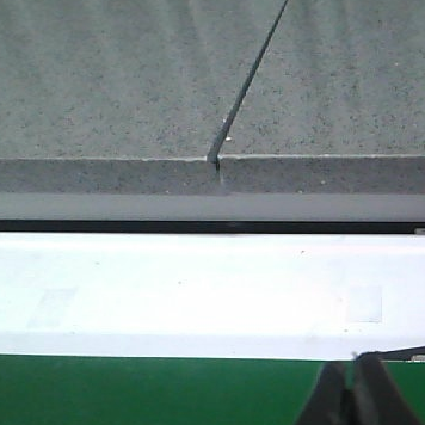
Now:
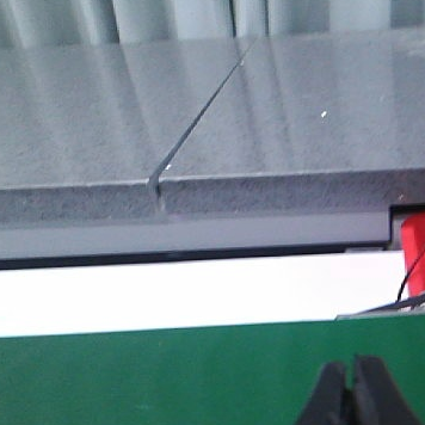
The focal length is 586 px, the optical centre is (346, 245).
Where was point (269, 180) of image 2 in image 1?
[337, 163]
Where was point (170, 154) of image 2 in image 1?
[228, 120]
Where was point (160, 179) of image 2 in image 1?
[219, 156]
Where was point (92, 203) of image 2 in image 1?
[149, 177]
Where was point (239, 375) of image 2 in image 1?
out of view
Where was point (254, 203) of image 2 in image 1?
[320, 184]
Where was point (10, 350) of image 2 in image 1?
[76, 374]
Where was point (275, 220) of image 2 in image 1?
[341, 198]
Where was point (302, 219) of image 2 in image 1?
[371, 198]
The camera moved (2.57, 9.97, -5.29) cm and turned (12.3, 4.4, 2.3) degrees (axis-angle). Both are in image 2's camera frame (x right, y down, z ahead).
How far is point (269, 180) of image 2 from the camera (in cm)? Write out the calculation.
Same point in image 1: (337, 163)
Lens distortion: small
Without the rotation = (337, 163) rotated by (-12.3, -4.4, -2.3) degrees = (291, 291)
Disparity in y = 291 − 180 = 111 px
Pixels from centre = 291 − 245 = 46 px
Depth = (focal length × move down − pixels from centre × move ahead) ÷ disparity = (586 × 9.97 − 46 × (-5.29)) ÷ 111 = (5842.42 − (-243.34)) ÷ 111 = 6085.76 ÷ 111 = 54.8 cm
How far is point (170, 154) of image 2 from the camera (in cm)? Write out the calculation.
Same point in image 1: (228, 120)
Lens distortion: small
Without the rotation = (228, 120) rotated by (-12.3, -4.4, -2.3) degrees = (181, 252)
Disparity in y = 252 − 154 = 98 px
Pixels from centre = 252 − 245 = 7 px
Depth = (focal length × move down − pixels from centre × move ahead) ÷ disparity = (586 × 9.97 − 7 × (-5.29)) ÷ 98 = (5842.42 − (-37.03)) ÷ 98 = 5879.45 ÷ 98 = 60.0 cm
